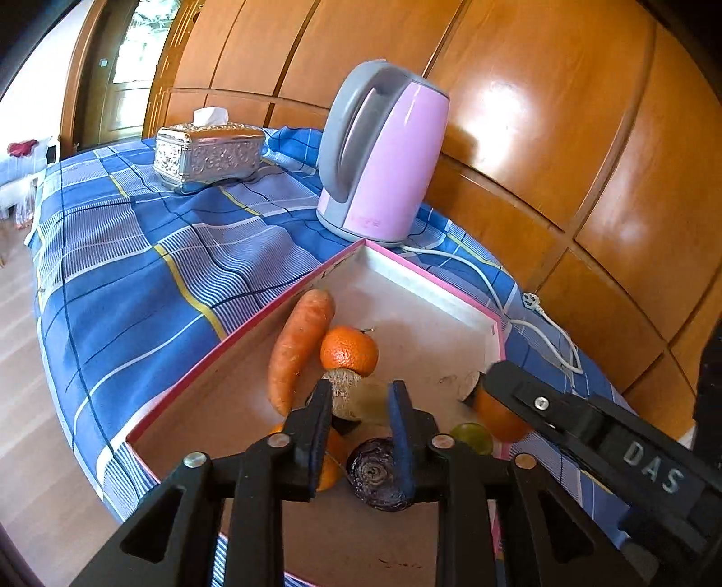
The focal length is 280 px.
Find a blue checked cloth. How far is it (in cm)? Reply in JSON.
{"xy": [146, 272], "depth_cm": 18.4}
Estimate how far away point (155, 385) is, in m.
0.126
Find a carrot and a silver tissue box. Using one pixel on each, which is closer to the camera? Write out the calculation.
Carrot: pixel (307, 324), depth ~ 18.0 cm
Silver tissue box: pixel (194, 157), depth ~ 30.0 cm
Comparison: 18.0 < 30.0
Answer: carrot
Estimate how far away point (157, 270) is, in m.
0.188
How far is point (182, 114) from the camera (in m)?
0.723
